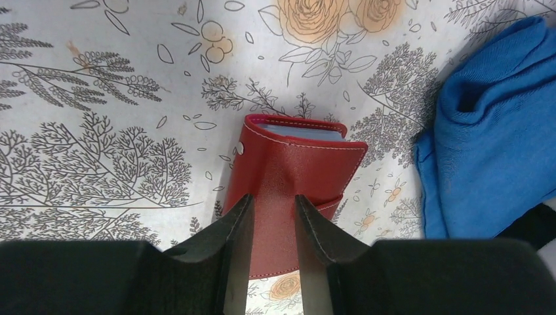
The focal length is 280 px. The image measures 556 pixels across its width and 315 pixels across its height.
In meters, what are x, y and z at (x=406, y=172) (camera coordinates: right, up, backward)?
(0.112, -0.010, -0.248)

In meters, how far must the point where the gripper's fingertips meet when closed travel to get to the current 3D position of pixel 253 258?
0.048

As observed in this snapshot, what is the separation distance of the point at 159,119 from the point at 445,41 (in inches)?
7.23

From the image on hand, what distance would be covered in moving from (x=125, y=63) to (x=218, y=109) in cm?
4.5

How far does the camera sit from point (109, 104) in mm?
121

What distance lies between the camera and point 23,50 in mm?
101

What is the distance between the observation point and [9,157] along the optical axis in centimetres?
11.6

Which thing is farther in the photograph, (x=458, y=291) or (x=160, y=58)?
(x=160, y=58)

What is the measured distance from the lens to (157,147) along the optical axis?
14.1cm

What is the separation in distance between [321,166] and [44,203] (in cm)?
13.6

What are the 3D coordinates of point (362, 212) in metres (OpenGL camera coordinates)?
(0.075, -0.046, -0.253)

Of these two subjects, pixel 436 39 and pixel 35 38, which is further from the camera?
pixel 436 39

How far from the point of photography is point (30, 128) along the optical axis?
0.373 ft

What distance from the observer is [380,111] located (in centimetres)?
19.4

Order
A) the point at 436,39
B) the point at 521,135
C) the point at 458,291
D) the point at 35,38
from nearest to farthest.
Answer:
the point at 458,291 → the point at 35,38 → the point at 436,39 → the point at 521,135

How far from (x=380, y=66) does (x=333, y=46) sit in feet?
0.129

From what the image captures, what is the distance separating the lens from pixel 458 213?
277mm

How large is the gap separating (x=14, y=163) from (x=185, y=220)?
85mm

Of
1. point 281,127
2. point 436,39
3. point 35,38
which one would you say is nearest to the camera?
point 35,38

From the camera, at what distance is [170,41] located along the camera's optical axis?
4.66 inches

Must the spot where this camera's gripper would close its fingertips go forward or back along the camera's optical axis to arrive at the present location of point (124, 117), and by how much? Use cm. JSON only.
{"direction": "back", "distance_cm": 2.3}

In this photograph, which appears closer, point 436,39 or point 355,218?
point 436,39

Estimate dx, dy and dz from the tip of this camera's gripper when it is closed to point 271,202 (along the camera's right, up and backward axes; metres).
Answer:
(-0.002, -0.004, -0.004)

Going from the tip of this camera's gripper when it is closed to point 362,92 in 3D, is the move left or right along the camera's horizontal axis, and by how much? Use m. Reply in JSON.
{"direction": "right", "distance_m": 0.055}

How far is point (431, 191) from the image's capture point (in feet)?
0.843

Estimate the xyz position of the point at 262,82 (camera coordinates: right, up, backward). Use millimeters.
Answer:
(-9, 40, -146)

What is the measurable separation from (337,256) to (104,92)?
114 millimetres
